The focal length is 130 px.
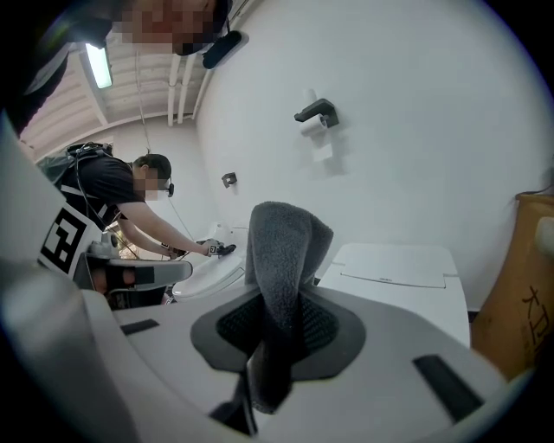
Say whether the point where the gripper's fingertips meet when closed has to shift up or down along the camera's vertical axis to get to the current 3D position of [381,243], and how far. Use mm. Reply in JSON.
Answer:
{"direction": "down", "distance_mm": 51}

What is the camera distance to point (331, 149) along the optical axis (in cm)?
49.4

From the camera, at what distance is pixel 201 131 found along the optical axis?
70.76 inches

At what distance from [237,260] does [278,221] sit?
0.687 m

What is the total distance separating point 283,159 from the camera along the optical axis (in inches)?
30.41

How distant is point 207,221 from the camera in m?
2.201

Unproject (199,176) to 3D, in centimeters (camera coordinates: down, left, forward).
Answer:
(-79.4, 144.4, 209.1)

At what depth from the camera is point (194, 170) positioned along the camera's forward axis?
2.034 m

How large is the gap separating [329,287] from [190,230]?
240.0 centimetres

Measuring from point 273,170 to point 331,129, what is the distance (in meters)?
0.470

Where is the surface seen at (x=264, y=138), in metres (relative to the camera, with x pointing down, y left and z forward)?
(-0.573, 0.105, 0.825)

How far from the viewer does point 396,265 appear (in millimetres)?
302

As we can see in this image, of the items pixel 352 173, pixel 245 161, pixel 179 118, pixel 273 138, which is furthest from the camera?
pixel 179 118

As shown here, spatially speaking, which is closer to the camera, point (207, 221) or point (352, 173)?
point (352, 173)

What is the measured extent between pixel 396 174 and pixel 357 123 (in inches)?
10.03

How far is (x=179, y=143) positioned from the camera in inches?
71.94

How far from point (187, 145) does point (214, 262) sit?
2.382m

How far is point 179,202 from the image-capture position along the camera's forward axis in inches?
75.47

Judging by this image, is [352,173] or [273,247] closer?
[273,247]

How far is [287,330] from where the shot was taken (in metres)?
0.081

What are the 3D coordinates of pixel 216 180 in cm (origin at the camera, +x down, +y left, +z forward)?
(-61.0, 94.4, 182.1)

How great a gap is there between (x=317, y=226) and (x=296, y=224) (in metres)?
0.021

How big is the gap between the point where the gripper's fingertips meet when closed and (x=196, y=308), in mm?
63

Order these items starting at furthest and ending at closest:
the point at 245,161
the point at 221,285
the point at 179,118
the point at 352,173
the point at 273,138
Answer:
the point at 179,118, the point at 245,161, the point at 273,138, the point at 221,285, the point at 352,173

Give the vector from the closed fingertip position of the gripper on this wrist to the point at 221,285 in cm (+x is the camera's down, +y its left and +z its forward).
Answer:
(26.9, 28.5, 48.0)

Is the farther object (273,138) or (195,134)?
(195,134)

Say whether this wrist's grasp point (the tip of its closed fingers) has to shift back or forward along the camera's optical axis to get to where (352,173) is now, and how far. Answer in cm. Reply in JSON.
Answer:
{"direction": "forward", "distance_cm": 40.5}
